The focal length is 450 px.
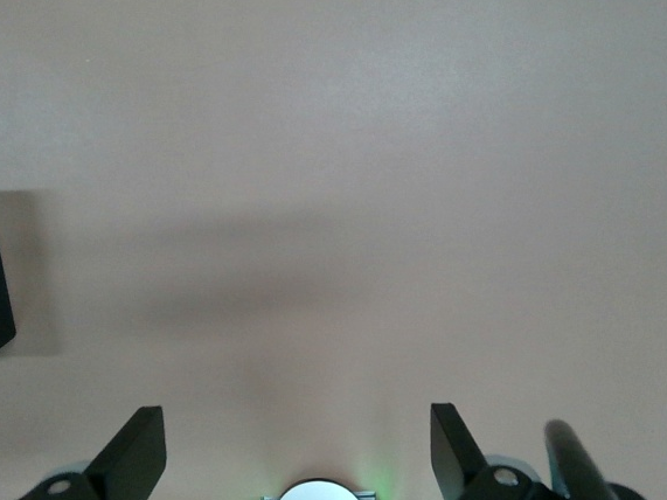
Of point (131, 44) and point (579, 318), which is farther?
point (579, 318)

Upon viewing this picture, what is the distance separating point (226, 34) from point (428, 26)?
0.26 m

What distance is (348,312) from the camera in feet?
2.19

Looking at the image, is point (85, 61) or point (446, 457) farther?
point (85, 61)

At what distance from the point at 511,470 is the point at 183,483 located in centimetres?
77.1

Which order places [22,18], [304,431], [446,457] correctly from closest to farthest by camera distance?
[446,457], [22,18], [304,431]

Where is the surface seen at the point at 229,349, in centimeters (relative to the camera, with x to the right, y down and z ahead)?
(-15.8, 15.1, 68.3)

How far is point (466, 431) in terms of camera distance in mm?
129

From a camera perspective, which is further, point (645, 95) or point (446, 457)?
point (645, 95)

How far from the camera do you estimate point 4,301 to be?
0.65 m

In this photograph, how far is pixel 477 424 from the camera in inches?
27.85

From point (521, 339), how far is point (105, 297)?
62.2 centimetres

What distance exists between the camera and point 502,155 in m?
0.61

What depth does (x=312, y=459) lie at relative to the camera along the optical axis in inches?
28.58

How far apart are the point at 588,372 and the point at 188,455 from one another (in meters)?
0.64

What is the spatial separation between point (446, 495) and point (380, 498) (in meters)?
0.70

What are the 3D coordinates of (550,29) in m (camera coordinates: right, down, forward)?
(0.279, -0.283, 0.577)

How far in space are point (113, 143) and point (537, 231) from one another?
60.3cm

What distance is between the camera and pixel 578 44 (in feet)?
1.91

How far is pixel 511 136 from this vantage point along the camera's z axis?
60.8cm

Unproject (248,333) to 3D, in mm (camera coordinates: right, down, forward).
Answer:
(-128, 125, 677)

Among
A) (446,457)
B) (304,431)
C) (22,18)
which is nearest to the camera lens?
(446,457)

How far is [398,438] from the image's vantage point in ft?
2.35
